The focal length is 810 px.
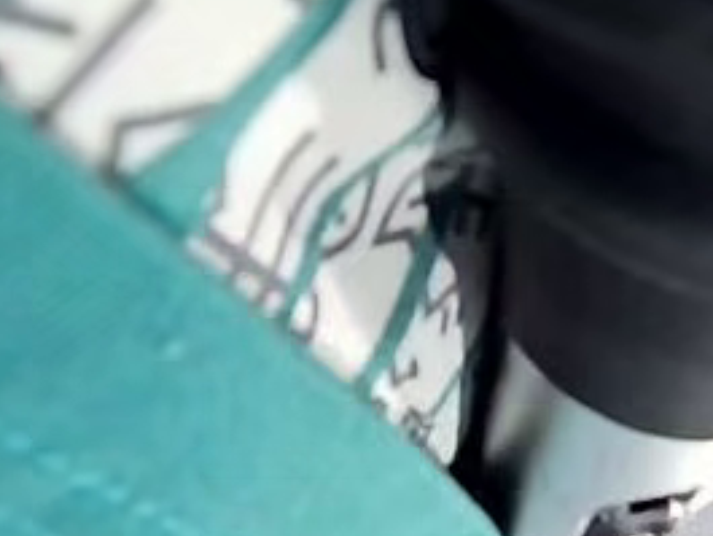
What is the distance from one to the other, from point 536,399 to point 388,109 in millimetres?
36

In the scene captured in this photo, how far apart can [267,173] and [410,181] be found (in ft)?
0.055

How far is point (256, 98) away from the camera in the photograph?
5.9 centimetres

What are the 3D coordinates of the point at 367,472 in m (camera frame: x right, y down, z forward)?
(0.001, 0.019, 0.076)

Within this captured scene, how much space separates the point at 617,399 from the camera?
80 millimetres

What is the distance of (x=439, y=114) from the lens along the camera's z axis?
0.073m

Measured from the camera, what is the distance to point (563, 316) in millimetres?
76

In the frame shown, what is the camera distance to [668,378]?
0.247 ft

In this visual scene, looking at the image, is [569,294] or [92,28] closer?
[92,28]

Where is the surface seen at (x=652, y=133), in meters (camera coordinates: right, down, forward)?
(0.023, -0.010, 0.061)

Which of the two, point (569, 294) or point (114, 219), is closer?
point (114, 219)

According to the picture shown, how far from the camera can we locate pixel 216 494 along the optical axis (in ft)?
0.221

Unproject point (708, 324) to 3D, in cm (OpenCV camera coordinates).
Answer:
(3.0, 0.5, 6.8)

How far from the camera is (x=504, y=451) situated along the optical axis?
0.092m

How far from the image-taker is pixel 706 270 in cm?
6.4

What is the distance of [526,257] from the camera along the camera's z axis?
7.5cm
